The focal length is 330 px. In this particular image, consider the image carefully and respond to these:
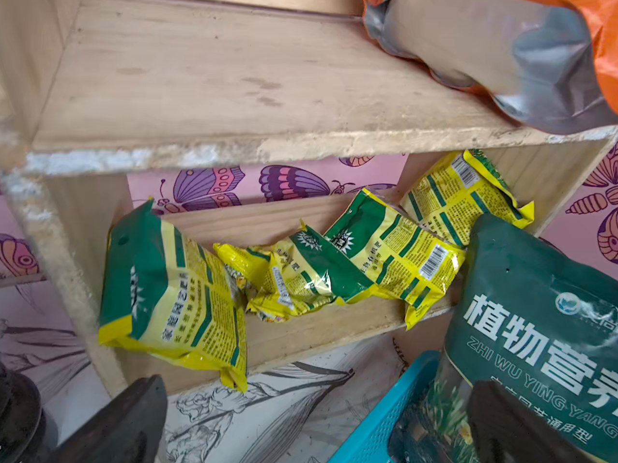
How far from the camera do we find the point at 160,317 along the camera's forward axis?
0.683 ft

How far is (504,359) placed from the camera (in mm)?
311

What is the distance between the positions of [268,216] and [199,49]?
23.3 centimetres

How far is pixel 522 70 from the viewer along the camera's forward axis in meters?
0.177

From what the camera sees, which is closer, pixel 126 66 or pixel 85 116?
pixel 85 116

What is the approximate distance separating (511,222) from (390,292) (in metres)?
0.140

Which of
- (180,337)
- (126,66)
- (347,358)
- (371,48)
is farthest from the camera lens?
(347,358)

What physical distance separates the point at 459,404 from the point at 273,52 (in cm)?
36.4

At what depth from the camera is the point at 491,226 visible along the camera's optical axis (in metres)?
0.329

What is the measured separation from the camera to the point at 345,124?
160 millimetres

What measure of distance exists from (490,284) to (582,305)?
0.073 metres

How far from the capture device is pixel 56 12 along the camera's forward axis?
0.157 metres

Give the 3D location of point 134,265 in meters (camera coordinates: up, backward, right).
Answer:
(-0.019, -0.207, -0.108)

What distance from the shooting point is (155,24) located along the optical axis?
207mm

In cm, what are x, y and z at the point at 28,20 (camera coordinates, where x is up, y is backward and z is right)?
(7.5, -12.1, -10.5)

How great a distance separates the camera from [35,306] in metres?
0.515

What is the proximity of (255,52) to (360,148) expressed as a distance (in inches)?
3.91

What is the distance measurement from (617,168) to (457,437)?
0.559m

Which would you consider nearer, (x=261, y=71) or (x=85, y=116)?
(x=85, y=116)

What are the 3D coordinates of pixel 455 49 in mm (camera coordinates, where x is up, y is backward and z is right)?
(110, -201, 95)

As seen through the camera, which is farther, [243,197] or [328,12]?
[243,197]

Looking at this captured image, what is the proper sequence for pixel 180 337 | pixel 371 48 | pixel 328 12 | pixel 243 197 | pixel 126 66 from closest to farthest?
1. pixel 126 66
2. pixel 180 337
3. pixel 371 48
4. pixel 328 12
5. pixel 243 197

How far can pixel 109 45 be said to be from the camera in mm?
175
